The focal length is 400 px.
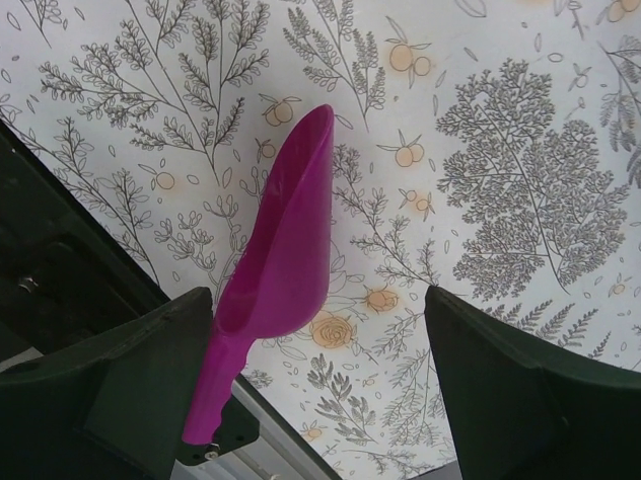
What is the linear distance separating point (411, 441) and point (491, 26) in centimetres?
30.0

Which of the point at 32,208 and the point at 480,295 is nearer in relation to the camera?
the point at 32,208

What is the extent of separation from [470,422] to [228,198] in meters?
0.155

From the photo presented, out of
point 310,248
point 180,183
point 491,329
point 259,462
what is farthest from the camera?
point 259,462

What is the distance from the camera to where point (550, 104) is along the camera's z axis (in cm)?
19.9

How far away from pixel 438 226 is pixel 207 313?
0.467 ft

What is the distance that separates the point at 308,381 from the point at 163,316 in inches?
7.61

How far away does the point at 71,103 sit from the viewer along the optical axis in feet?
0.597

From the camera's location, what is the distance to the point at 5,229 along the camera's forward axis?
20.9 cm

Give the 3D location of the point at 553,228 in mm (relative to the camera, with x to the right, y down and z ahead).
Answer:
(139, -7, 235)

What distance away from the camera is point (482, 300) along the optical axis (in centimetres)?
25.8

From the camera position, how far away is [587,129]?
0.207m

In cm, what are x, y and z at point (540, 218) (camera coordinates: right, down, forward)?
(12.8, -1.3, 23.1)

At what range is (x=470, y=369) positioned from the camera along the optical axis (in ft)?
0.336

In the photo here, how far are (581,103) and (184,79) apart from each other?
0.196 metres

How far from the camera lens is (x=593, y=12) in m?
0.181

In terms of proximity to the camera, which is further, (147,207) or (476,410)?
(147,207)

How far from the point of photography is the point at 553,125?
0.204 meters

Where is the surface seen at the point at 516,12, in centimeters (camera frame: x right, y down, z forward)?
(8.8, -10.3, 17.8)

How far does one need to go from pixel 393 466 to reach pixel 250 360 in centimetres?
17.5

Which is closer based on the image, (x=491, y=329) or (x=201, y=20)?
(x=491, y=329)

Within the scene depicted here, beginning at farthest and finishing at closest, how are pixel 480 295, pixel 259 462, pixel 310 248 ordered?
1. pixel 259 462
2. pixel 480 295
3. pixel 310 248

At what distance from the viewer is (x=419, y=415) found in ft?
1.015
